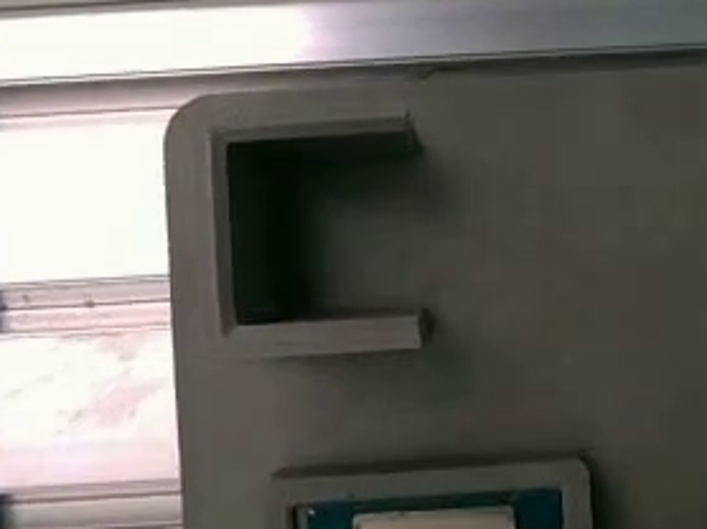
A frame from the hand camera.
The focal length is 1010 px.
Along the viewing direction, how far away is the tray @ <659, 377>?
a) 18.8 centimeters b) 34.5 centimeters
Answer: a)
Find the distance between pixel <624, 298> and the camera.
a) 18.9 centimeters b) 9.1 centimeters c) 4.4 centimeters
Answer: a)
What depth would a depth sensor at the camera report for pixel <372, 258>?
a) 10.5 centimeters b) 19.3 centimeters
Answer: b)
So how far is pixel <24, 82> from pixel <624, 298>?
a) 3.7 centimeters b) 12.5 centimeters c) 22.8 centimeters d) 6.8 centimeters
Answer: b)
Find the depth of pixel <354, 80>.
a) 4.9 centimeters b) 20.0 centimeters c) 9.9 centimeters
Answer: b)
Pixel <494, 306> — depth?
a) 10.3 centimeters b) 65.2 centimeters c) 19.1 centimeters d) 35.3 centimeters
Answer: c)
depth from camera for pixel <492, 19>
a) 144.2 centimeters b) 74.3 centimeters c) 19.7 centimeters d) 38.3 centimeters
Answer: c)
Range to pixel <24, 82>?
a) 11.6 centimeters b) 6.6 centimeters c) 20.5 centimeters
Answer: c)
